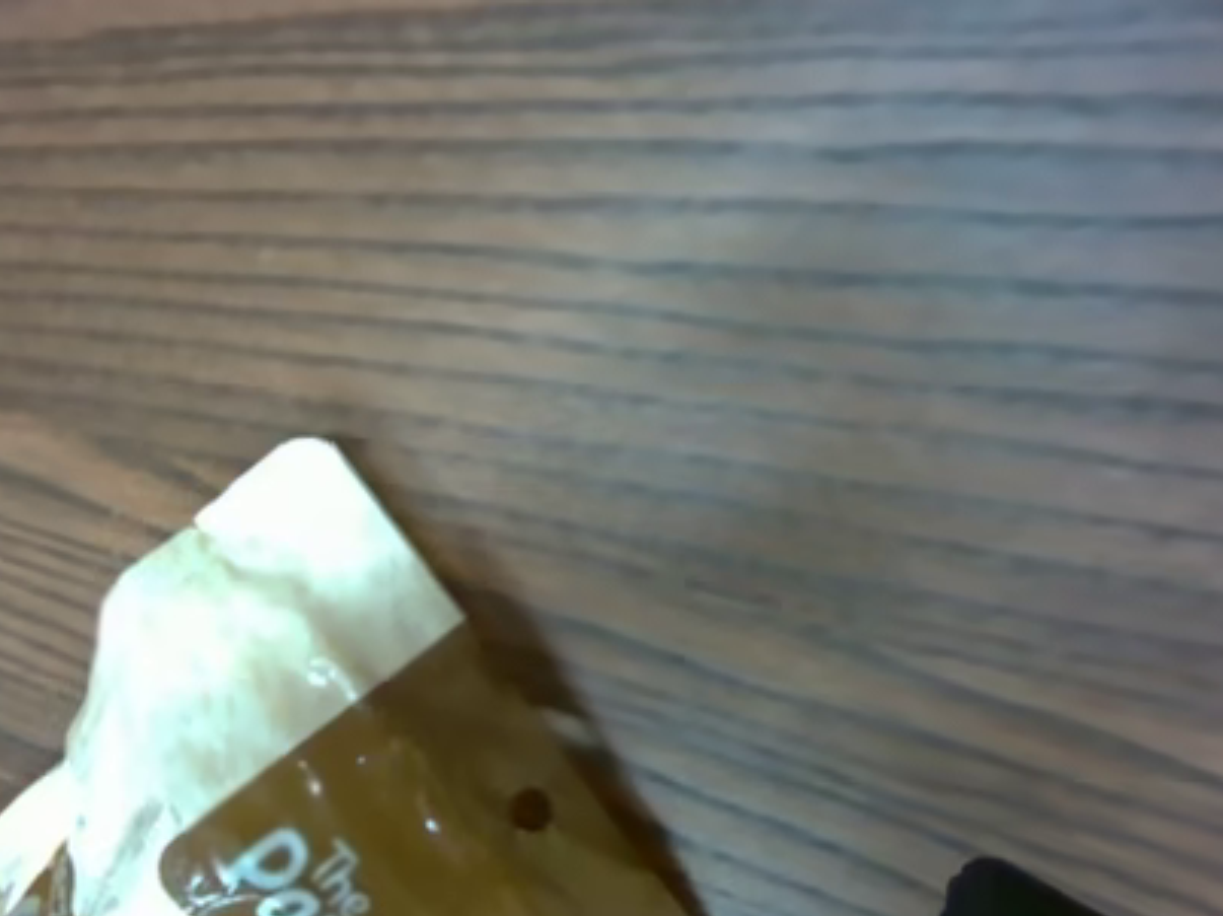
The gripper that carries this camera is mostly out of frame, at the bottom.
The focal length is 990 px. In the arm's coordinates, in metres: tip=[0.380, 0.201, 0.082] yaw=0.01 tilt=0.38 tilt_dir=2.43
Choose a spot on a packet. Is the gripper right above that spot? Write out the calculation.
Packet: at (311, 877)
Where the gripper would land: (613, 653)
Gap right in the picture ≈ -0.044 m
Gap up in the picture ≈ -0.034 m
Picture right, in the arm's axes = (cos(yaw), sin(yaw)) = (cos(0.01), sin(0.01)) = (1.000, 0.010)
Picture up, in the arm's axes = (-sin(yaw), cos(yaw)) = (-0.010, 1.000)
Move = gap right * picture right + gap up * picture up = -0.044 * (1.000, 0.010) + (-0.034) * (-0.010, 1.000) = (-0.044, -0.034) m
New position = tip + move = (0.380, 0.201) + (-0.044, -0.034) = (0.336, 0.167) m
Length of the move = sqrt((-0.044)^2 + (-0.034)^2) = 0.056 m
Lined up (within 0.02 m)? 0.056 >= 0.02, so no
